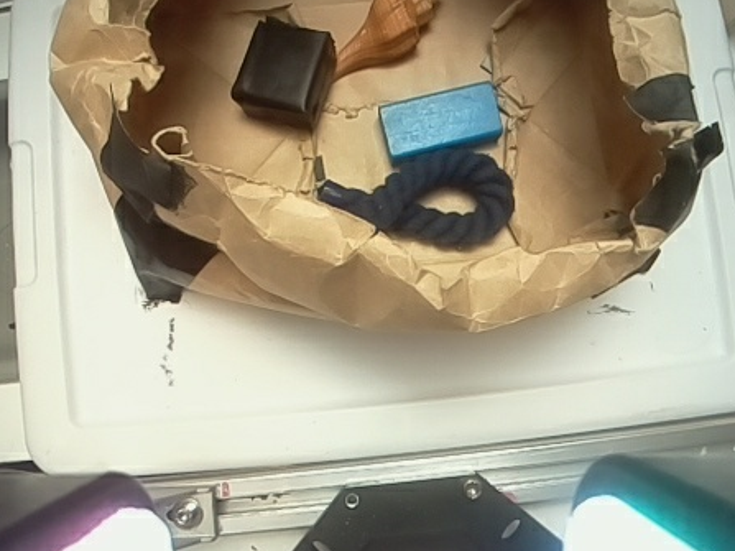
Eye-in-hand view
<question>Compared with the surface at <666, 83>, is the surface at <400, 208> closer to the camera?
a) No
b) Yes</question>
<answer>a)</answer>
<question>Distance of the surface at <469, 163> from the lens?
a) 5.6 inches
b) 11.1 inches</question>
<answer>b)</answer>
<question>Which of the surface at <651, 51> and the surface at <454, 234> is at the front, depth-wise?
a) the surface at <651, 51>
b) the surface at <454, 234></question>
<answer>a)</answer>
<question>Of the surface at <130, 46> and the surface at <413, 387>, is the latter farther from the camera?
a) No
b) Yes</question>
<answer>b)</answer>
